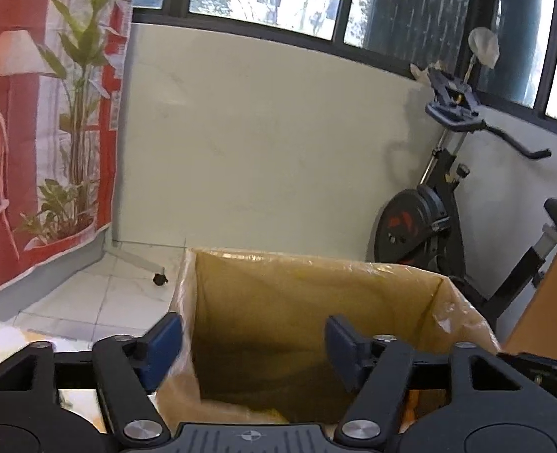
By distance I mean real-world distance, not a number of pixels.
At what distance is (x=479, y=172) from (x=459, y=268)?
54.1 centimetres

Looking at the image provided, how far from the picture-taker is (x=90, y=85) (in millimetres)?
1034

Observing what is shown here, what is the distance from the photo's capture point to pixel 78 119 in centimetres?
103.5

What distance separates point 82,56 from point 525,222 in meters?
1.642

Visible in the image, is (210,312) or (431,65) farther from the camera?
(431,65)

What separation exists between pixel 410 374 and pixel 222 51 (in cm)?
153.2

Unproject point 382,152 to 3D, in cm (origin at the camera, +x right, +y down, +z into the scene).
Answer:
(50.1, -35.6, 171.1)

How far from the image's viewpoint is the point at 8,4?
1.994 ft

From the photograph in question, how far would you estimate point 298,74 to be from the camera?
1490 mm

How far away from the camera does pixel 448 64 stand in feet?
5.673

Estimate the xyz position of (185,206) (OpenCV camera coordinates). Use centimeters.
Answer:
(-42.1, -9.1, 164.8)

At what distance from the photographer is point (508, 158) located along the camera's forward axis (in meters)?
1.298

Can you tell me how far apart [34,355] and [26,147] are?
1050 mm

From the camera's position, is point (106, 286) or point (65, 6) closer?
point (65, 6)

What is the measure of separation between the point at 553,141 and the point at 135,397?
57.56 inches

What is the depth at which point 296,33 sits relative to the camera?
1.515 metres

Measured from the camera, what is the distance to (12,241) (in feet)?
2.925

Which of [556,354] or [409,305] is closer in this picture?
[409,305]

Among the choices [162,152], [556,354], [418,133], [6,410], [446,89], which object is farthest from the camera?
[418,133]

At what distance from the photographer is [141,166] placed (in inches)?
59.98

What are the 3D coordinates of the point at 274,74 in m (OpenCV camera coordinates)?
(-0.010, -0.642, 1.474)

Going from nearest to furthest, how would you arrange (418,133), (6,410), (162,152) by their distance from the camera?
(6,410)
(162,152)
(418,133)

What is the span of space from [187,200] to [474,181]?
1.319 meters
